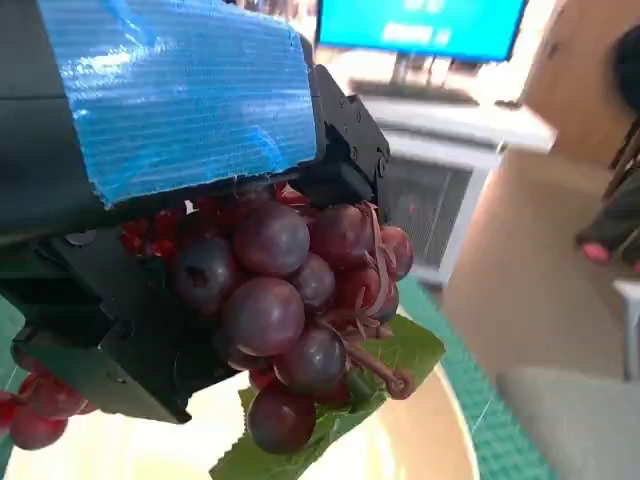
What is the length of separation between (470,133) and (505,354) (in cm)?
81.1

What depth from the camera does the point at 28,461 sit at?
0.583ft

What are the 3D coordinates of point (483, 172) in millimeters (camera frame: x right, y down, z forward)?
(613, -260, 1452)

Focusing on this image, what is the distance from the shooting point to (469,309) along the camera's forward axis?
1588 millimetres

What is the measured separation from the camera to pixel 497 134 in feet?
3.520

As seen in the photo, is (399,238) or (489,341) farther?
(489,341)

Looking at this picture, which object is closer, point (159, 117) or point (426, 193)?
point (159, 117)

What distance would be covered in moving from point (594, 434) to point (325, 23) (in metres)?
1.175

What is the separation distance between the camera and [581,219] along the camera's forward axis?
2.456m

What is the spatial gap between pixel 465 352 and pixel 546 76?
351.0 centimetres

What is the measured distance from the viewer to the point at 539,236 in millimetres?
2197

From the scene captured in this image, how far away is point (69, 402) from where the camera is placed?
0.090 metres

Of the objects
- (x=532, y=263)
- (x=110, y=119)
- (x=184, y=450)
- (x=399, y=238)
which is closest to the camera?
(x=110, y=119)

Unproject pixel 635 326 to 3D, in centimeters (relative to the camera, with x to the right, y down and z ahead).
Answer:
(58.2, 15.4, 71.3)

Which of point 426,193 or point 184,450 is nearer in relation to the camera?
point 184,450

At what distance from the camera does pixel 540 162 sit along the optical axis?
332.5 cm

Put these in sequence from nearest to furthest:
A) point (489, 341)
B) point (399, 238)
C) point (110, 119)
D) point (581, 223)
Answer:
point (110, 119) → point (399, 238) → point (489, 341) → point (581, 223)

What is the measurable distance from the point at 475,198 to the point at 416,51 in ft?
2.002

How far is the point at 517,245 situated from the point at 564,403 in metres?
1.495

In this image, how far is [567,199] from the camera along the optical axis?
2.702 meters

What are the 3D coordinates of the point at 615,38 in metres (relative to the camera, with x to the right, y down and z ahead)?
(2.152, -1.479, 2.821)

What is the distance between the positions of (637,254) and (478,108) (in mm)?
1482

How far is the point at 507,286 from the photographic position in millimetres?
1751
